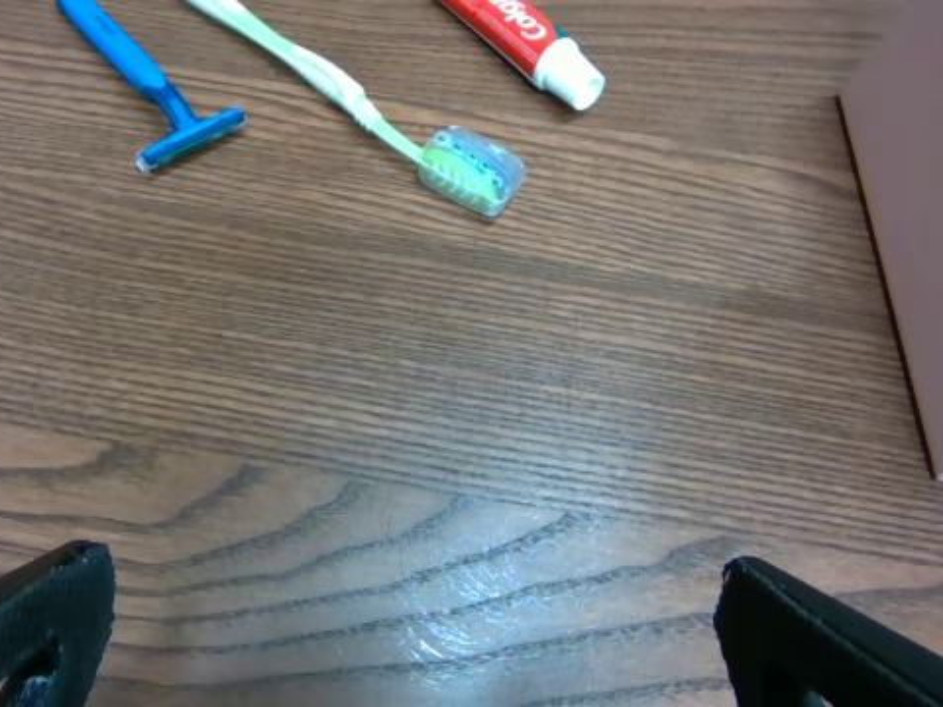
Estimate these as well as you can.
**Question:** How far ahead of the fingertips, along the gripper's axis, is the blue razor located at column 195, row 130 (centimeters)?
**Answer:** ~17.0 cm.

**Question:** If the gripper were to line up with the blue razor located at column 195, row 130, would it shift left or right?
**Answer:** Left.

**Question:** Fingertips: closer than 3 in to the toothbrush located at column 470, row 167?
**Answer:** No.

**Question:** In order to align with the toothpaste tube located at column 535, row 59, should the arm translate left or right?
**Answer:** Right.

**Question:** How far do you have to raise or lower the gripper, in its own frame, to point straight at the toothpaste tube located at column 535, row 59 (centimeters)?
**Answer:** Up 6.6 cm.

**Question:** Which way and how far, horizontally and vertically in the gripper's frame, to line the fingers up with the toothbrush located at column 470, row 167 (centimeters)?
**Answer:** Right 2.1 cm, then up 3.2 cm.

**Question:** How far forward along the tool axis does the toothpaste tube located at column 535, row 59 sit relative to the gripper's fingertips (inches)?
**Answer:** ~8.5 in.

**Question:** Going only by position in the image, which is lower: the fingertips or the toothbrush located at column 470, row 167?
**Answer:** The fingertips.

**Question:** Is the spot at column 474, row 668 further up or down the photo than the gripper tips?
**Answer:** Down.

